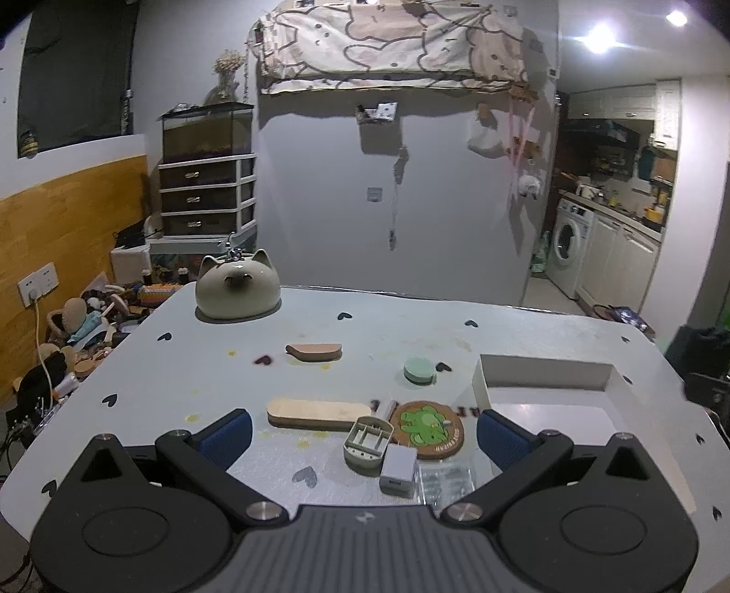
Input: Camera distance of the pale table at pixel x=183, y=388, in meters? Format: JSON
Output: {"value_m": 0.456}
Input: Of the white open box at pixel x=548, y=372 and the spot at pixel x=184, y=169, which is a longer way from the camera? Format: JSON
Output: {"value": "spot at pixel x=184, y=169"}
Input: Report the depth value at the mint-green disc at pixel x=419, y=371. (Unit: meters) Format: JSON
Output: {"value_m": 0.510}
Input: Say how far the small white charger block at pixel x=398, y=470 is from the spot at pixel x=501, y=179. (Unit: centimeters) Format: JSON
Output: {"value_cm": 114.5}
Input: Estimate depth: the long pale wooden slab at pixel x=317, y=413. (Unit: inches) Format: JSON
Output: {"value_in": 16.6}
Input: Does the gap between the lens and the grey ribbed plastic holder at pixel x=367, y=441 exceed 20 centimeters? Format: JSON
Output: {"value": true}
